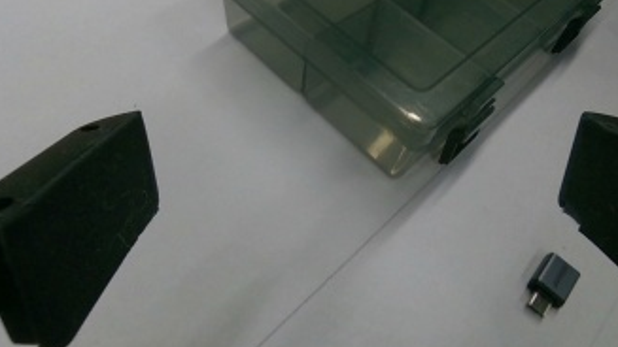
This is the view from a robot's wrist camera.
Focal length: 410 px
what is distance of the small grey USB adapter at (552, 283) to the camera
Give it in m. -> 0.169 metres
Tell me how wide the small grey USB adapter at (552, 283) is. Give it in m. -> 0.015 metres
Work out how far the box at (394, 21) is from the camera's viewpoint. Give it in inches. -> 7.2 inches
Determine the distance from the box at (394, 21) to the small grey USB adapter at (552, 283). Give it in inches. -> 5.1 inches
